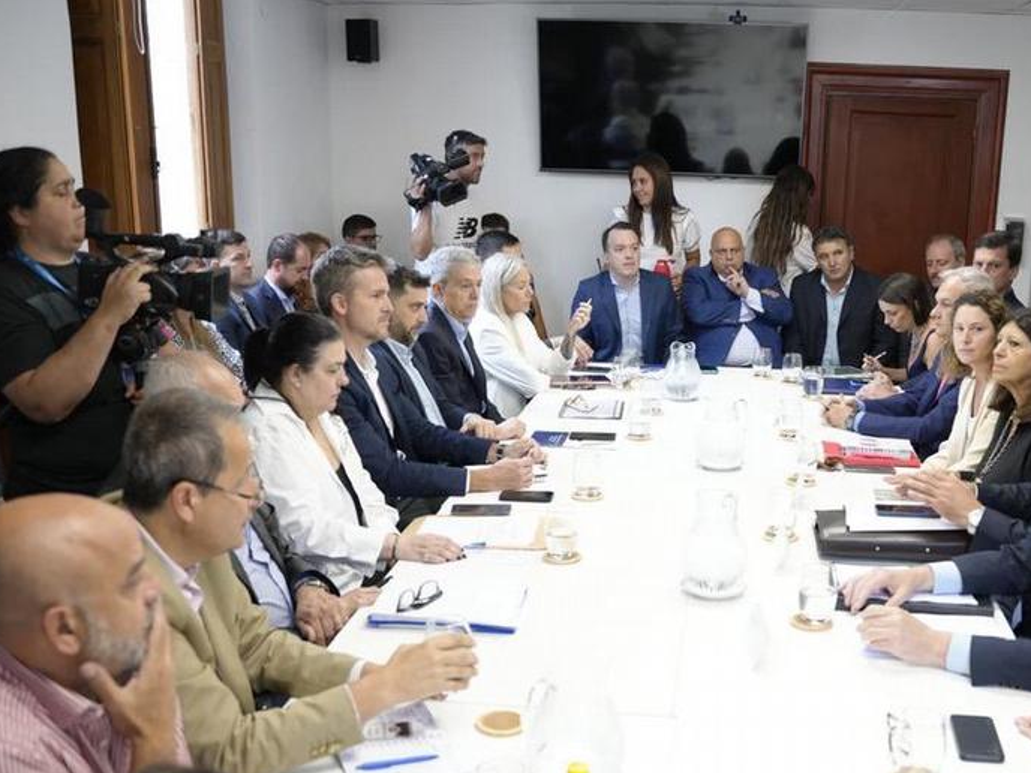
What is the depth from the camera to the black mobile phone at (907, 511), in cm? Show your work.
Edge pixels: (875, 510), (938, 513)
Physical span across the line of sight: about 18.3 cm
Span in pixels = sqrt((938 - 875)^2 + (513 - 510)^2) = 63 px
Focal length: about 1220 px
Distance from the camera = focal length * physical span / span in pixels = 1220 * 18.3 / 63 = 354.4 cm
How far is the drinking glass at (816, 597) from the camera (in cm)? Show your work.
Edge pixels: (823, 563), (812, 631)
Physical span across the line of sight: about 14.5 cm
Span in pixels = sqrt((823 - 812)^2 + (631 - 563)^2) = 69 px
Distance from the camera = focal length * physical span / span in pixels = 1220 * 14.5 / 69 = 256.4 cm
